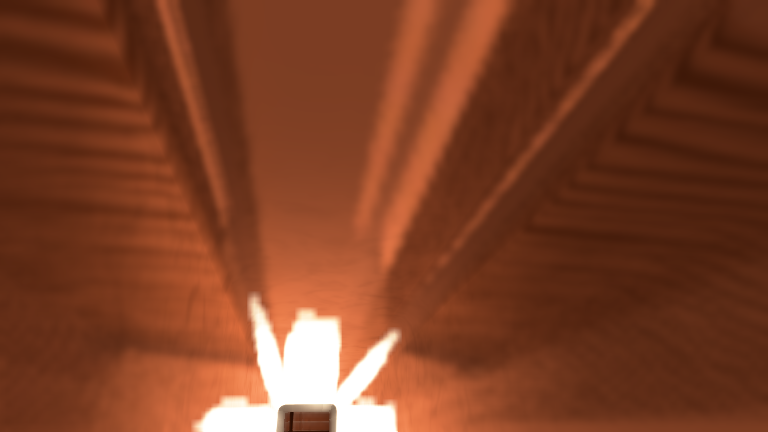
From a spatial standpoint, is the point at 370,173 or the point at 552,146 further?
the point at 370,173

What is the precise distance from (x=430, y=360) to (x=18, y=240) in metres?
0.313

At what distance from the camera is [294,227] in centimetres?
24.1

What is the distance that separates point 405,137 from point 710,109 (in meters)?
0.101

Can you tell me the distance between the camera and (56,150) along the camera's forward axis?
0.086 m

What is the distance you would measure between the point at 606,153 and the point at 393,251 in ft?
0.497

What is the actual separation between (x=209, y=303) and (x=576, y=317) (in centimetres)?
18.9

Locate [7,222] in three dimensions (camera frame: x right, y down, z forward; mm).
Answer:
(-67, 1, 73)

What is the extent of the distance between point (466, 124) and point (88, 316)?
0.141 m

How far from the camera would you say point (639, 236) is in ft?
0.447

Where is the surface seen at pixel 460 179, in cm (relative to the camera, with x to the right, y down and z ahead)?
(3.8, -1.8, 20.4)

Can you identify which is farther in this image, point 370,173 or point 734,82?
point 370,173

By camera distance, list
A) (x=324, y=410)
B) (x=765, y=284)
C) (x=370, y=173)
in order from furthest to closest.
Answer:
(x=324, y=410), (x=370, y=173), (x=765, y=284)

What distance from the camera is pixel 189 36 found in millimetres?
127

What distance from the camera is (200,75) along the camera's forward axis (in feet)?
0.460

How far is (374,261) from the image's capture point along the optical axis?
0.949ft

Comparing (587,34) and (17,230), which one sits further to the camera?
(587,34)

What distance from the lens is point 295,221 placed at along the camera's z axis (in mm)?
235

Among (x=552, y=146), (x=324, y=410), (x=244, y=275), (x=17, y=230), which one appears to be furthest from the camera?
(x=324, y=410)

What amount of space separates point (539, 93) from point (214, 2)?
115mm

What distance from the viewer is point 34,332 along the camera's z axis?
83 mm

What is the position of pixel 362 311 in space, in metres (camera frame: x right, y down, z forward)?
(-0.020, 0.091, 0.393)

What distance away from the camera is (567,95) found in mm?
155
